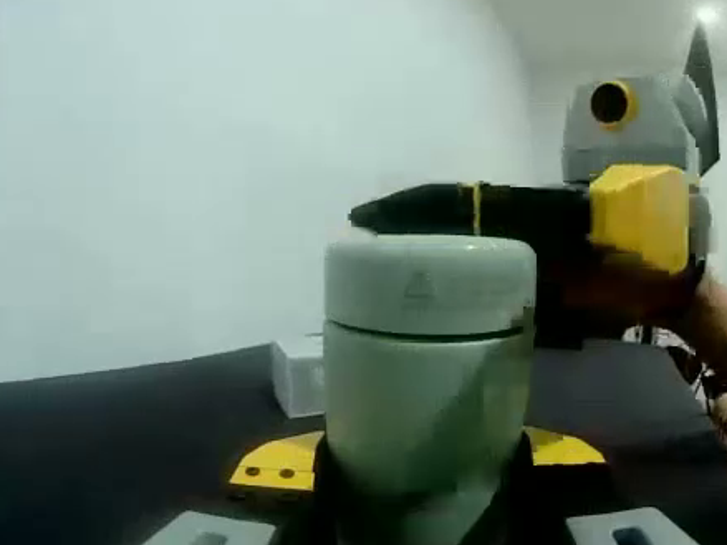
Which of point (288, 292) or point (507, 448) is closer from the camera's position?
point (507, 448)

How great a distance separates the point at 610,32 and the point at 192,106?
2345mm

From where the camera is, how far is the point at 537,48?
1.815 meters

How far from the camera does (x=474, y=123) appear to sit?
1292 mm

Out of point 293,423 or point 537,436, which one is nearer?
point 537,436

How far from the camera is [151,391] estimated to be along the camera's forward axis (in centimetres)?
34.1

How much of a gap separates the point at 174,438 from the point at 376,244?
11.44 inches

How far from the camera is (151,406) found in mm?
304

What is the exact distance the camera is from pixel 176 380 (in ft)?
1.287

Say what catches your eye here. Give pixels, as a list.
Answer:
- black table (73, 446)

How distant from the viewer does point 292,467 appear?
0.084m

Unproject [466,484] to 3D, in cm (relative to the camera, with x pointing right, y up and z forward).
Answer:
(2.4, -5.3, 7.3)

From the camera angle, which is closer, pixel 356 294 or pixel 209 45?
pixel 356 294

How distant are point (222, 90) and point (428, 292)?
58.2cm

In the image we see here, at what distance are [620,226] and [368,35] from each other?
92.7 cm

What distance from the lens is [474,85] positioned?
4.218 feet

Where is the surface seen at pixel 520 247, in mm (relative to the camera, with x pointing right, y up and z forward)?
(36, 6, 75)

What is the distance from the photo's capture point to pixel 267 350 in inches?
22.40
